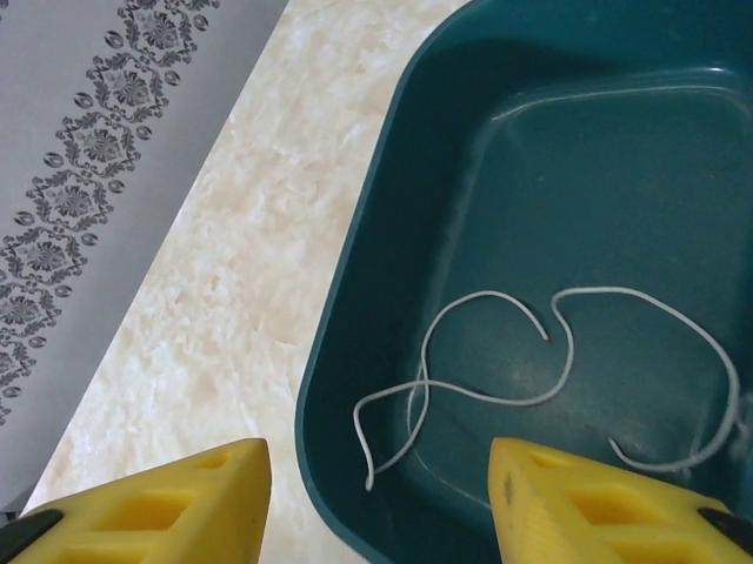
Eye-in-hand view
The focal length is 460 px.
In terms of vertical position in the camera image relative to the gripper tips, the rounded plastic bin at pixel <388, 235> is further up.
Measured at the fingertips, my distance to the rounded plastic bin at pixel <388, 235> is 15.1 cm.
